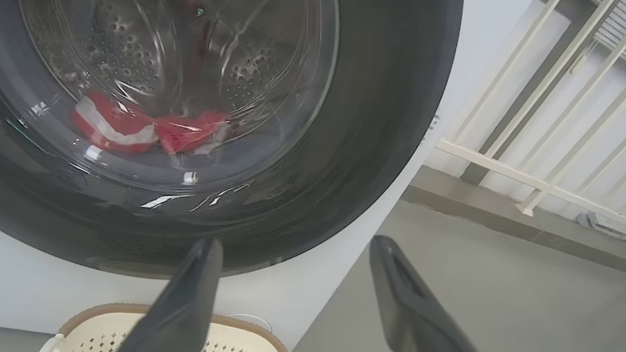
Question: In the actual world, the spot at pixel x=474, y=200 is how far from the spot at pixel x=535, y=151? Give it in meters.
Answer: 0.322 metres

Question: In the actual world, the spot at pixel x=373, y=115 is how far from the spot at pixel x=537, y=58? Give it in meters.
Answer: 1.397 metres

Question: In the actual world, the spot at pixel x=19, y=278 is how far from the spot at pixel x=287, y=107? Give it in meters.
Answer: 0.388 metres

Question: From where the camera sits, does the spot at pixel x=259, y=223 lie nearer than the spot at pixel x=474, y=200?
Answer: yep

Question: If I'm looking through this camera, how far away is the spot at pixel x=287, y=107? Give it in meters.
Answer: 0.394 metres

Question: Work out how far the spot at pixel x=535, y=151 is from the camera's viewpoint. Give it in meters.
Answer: 1.560 metres

